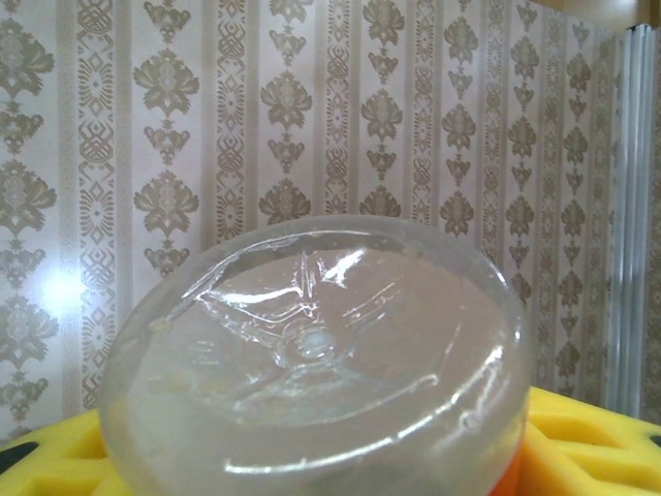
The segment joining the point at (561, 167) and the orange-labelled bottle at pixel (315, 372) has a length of 80 cm.
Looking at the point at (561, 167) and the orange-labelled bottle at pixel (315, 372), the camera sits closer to the orange-labelled bottle at pixel (315, 372).
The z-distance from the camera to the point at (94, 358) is 43 cm.
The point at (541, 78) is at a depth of 70 cm.
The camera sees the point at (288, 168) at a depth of 52 cm.
